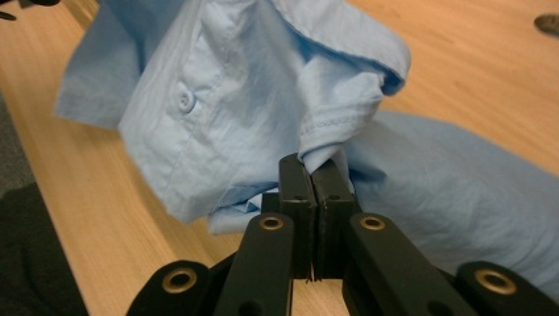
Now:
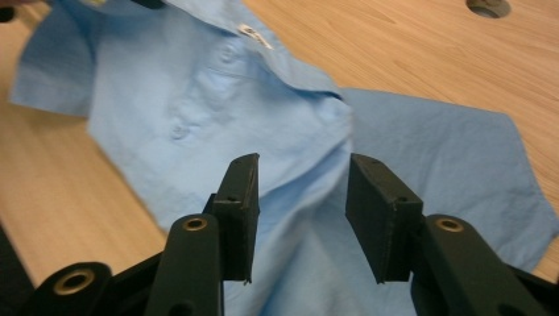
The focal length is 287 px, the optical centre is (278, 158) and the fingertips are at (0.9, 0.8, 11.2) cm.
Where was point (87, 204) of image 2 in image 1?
[134, 212]
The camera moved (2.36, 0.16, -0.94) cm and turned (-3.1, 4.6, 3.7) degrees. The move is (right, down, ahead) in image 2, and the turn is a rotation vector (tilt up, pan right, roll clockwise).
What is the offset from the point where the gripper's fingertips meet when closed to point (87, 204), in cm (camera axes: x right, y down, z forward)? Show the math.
Same point in image 1: (134, 212)
Lens distortion: small
Without the rotation = (134, 212) rotated by (3.1, -4.6, -3.7) degrees = (109, 208)
Parallax in x = 109 − 87 = 22 px
Pixels from centre = 109 − 278 = -169 px
Depth = (focal length × move right − pixels from centre × move ahead) ÷ parallax = (287 × 2.36 − (-169) × (-0.94)) ÷ 22 = (677.32 − 158.86) ÷ 22 = 518.46 ÷ 22 = 23.6 cm
Right of the camera ≈ -15.9 cm
Down from the camera ≈ 3.8 cm
Offset = (right, down, depth) − fingertips = (-15.9, 3.8, 23.6) − (0.9, 0.8, 11.2) = (-16.8, 3.0, 12.4) cm
Would closing now pinch that exact spot? no
